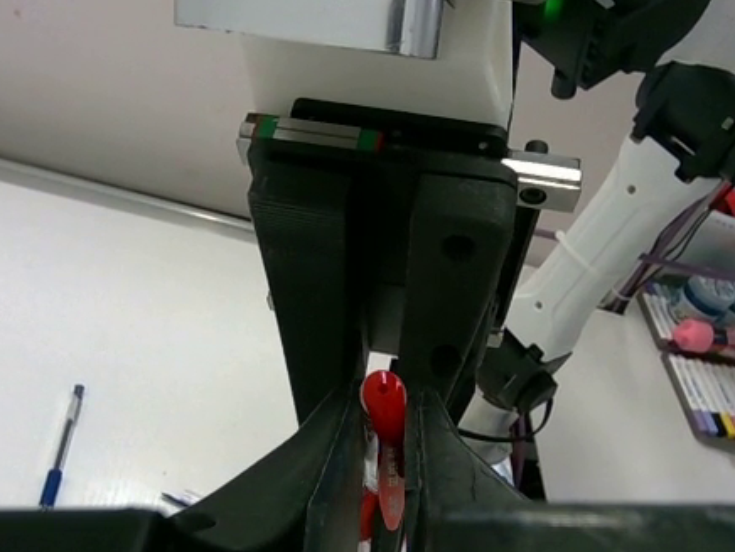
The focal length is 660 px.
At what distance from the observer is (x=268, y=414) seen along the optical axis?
2.060ft

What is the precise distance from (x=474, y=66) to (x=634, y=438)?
721 mm

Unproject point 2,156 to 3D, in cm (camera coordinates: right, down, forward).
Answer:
(-43.7, -14.2, 82.9)

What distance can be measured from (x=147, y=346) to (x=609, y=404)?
0.530 metres

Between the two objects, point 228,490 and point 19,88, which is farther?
point 19,88

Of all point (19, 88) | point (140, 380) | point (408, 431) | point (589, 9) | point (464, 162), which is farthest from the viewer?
point (19, 88)

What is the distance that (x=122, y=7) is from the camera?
2.338 feet

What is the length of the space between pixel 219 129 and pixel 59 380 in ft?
1.176

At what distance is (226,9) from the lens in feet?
0.336

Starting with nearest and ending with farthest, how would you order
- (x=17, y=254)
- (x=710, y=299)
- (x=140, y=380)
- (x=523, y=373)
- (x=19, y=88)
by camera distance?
(x=523, y=373), (x=140, y=380), (x=17, y=254), (x=19, y=88), (x=710, y=299)

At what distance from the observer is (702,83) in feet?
1.393

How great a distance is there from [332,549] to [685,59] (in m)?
0.322

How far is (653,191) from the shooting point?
0.460 meters

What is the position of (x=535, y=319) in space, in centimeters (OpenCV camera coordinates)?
(13.9, 3.7, 53.9)

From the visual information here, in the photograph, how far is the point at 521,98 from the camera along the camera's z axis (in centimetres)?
76.1

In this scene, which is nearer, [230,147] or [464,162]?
[464,162]

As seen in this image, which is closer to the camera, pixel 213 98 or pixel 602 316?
pixel 213 98

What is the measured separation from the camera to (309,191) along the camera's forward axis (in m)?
0.145

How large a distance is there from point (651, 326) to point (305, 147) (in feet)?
2.863

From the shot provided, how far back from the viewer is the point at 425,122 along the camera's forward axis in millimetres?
151

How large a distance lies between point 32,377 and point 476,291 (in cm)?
54.2

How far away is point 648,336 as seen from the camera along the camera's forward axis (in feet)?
2.962

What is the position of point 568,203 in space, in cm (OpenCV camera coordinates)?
(4.8, -1.7, 15.4)
